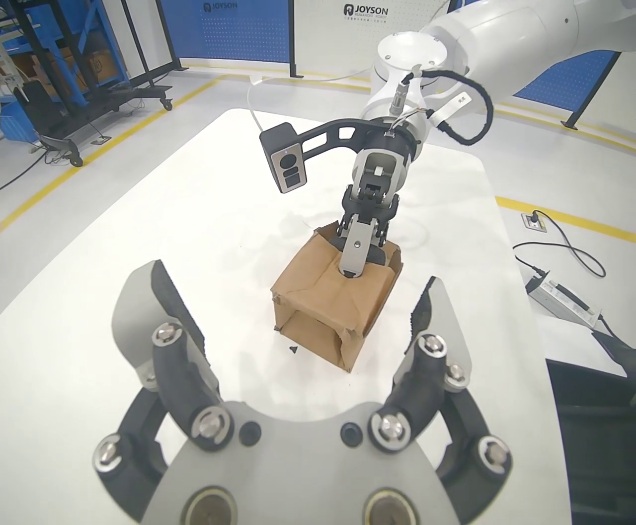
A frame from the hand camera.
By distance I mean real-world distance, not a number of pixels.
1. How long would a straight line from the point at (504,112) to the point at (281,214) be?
About 122.4 in
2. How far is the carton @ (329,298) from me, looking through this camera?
About 7.8 in
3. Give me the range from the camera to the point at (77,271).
About 10.8 in
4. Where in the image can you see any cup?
Not visible
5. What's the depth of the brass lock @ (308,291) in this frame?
No brass lock visible
